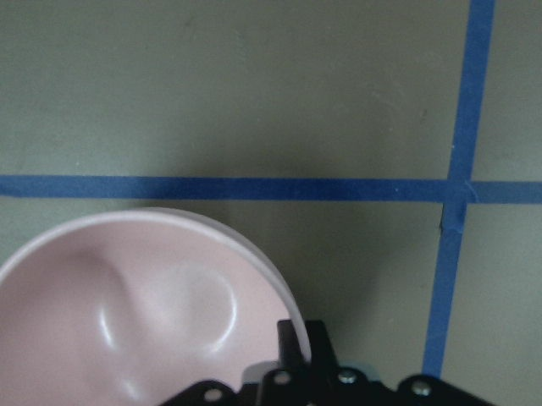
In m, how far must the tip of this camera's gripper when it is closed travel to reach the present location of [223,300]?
0.045

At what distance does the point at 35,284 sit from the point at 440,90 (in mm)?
181

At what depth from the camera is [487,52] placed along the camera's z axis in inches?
6.34

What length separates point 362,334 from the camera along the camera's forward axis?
0.640ft

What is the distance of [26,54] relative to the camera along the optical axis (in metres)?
0.162

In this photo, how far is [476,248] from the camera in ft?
0.601

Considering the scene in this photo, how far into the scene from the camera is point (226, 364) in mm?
187

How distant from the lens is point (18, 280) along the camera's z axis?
0.467 feet

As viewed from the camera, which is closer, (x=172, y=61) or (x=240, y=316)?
(x=172, y=61)

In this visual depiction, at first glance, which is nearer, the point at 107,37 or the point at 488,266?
the point at 107,37

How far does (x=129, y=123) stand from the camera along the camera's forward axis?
0.556 ft

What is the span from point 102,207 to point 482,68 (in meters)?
0.175

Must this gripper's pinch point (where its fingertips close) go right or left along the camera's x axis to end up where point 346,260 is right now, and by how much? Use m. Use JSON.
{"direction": "right", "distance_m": 0.023}

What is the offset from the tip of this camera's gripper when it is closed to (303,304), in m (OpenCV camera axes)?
(0.003, -0.009, 0.031)

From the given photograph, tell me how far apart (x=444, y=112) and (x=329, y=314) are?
10.6cm

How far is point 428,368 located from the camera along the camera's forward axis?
0.656ft

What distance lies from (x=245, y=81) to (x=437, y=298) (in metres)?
0.135

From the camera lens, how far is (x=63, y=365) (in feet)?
0.555

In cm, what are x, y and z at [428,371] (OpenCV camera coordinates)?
(8.0, 8.6, 20.1)

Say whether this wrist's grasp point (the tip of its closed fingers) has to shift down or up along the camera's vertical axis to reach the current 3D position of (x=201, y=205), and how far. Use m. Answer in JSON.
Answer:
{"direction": "up", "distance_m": 0.057}

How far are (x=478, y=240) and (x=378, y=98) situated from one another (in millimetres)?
81

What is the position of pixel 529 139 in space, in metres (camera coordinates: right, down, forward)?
(0.112, -0.028, 0.170)

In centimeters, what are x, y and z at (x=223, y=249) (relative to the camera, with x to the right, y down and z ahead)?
(-2.1, 1.9, 16.8)

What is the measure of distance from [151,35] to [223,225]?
0.084 m
